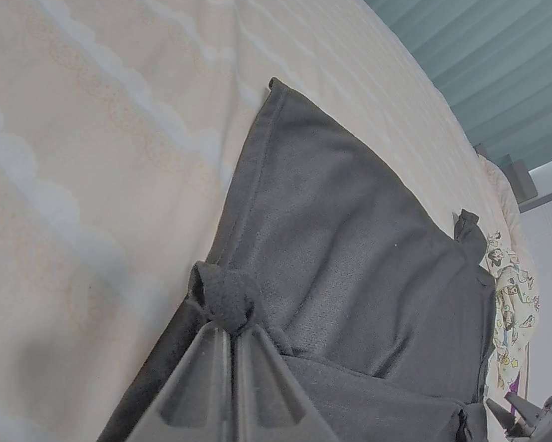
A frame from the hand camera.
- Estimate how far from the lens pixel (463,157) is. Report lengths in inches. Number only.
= 31
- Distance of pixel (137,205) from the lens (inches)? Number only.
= 4
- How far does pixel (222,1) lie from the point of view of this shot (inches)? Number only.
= 8
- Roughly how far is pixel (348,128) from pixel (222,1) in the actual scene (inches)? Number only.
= 7
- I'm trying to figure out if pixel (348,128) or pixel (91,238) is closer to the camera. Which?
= pixel (91,238)
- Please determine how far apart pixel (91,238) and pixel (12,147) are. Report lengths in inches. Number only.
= 2
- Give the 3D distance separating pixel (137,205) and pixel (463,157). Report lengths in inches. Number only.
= 39
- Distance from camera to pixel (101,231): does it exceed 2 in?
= Yes
